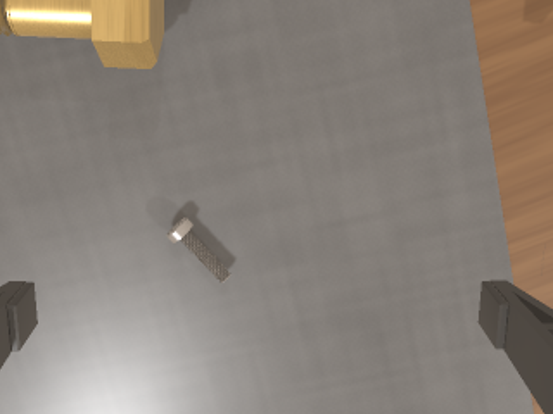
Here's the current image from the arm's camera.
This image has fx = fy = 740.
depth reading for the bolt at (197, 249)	9.9 in
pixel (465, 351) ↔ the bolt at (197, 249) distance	4.1 in
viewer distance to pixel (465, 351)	10.6 in
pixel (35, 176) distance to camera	9.9 in
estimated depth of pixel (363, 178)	9.9 in
